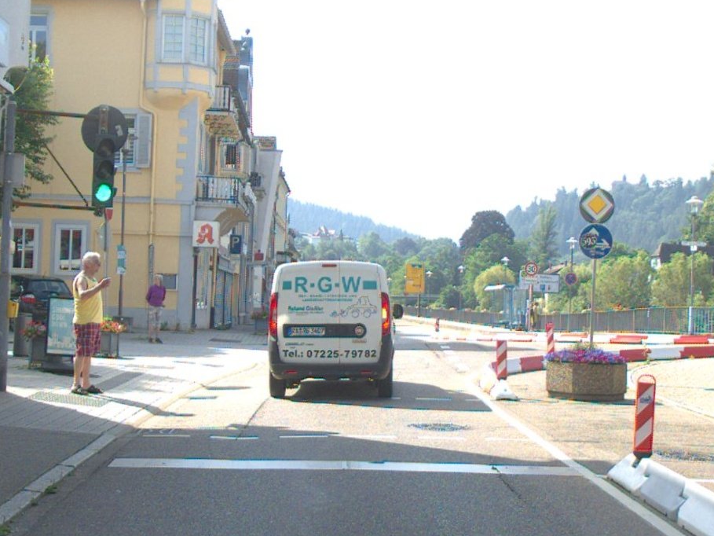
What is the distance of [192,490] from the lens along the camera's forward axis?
9.28m

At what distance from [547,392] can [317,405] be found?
4.24 metres

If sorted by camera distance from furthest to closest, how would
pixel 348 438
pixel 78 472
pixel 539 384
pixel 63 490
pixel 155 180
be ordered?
pixel 155 180
pixel 539 384
pixel 348 438
pixel 78 472
pixel 63 490

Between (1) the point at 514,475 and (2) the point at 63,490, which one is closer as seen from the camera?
(2) the point at 63,490

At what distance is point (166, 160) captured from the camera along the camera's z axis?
41403mm

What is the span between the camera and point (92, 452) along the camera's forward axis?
36.8ft

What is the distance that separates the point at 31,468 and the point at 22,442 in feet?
5.37

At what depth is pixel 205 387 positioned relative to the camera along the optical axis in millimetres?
19686

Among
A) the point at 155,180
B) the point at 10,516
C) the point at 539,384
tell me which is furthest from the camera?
the point at 155,180

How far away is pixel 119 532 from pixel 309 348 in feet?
31.3

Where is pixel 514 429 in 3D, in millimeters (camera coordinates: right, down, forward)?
(1708, 1674, 13843)

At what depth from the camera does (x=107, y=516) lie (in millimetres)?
8212

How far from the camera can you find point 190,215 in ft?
135

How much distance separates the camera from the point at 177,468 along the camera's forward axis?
10.5 metres

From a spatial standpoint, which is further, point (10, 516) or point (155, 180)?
point (155, 180)

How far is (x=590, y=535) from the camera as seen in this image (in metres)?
7.90

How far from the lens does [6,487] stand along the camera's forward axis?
902 centimetres

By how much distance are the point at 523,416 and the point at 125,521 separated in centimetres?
802

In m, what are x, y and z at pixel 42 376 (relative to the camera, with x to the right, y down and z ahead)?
(-4.70, 1.53, 18.81)

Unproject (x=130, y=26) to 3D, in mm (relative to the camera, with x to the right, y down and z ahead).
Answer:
(-7447, -7569, 41621)

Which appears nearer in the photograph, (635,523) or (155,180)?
(635,523)

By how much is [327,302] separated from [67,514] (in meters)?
9.19

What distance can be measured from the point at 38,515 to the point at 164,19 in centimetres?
3441
